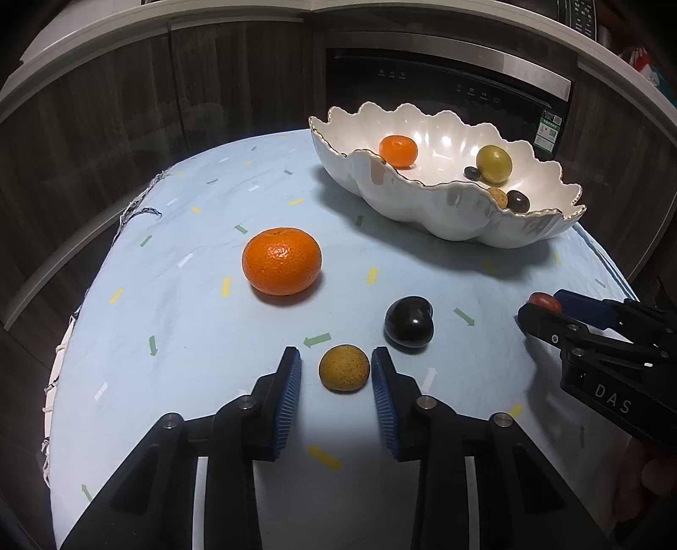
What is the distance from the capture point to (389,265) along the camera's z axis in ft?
0.581

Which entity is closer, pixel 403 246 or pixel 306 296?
pixel 306 296

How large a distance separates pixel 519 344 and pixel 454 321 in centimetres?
4.9

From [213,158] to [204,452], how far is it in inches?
14.86

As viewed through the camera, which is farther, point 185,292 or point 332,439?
point 185,292

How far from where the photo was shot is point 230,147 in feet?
1.127

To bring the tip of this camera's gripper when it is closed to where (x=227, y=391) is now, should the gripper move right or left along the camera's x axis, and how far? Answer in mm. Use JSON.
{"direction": "left", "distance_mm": 53}

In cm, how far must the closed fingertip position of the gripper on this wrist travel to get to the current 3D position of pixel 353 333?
1.9

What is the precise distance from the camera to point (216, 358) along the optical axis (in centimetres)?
12.8

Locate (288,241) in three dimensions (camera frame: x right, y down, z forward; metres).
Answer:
(-0.025, -0.026, 0.140)

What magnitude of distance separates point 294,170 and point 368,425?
268mm

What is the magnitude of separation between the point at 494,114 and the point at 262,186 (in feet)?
1.572

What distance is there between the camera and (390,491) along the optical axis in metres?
0.086

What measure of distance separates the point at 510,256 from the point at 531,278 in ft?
0.091

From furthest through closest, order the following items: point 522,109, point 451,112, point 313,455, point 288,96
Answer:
point 288,96
point 522,109
point 451,112
point 313,455

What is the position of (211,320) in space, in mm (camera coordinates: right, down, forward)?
(-74, 19, 144)

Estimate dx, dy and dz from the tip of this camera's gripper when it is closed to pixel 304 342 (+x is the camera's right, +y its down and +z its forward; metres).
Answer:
(-0.016, -0.006, 0.007)

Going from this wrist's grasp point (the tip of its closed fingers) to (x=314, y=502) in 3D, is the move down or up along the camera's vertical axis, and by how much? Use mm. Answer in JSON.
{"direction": "down", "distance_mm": 56}

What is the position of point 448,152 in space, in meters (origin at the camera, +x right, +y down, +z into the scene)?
(0.156, -0.187, 0.295)

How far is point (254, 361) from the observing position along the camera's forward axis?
129 millimetres

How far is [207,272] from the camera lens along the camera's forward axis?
0.554 feet

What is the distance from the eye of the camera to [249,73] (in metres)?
0.414

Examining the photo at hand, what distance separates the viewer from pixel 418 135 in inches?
11.80

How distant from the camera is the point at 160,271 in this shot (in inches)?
6.62

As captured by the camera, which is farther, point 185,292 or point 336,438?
point 185,292

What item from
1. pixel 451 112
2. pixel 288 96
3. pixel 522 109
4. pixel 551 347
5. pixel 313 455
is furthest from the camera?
pixel 288 96
